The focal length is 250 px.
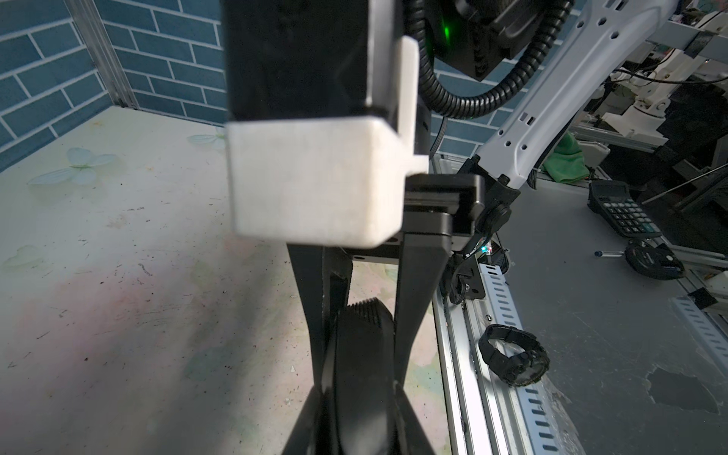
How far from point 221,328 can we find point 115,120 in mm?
531

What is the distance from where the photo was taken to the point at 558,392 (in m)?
0.33

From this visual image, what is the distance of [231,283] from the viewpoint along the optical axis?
1.140 ft

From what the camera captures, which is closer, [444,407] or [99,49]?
[444,407]

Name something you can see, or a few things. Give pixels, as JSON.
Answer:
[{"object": "mouse", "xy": [364, 338]}]

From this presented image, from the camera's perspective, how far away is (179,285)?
1.096 ft

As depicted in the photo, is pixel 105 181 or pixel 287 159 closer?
pixel 287 159

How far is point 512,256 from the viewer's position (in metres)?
0.47

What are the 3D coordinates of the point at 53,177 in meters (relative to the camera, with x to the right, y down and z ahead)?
(-0.486, -0.102, 0.409)

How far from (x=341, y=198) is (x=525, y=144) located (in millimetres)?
347

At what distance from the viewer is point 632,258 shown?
0.51 metres

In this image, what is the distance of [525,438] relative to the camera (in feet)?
0.95

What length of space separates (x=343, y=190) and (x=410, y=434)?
0.204 ft

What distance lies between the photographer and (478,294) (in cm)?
39.6

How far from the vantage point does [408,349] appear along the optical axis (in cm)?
11.8

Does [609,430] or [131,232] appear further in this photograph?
[131,232]

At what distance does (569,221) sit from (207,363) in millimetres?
732

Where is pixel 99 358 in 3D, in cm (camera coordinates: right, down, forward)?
(-27.0, 11.2, 26.8)
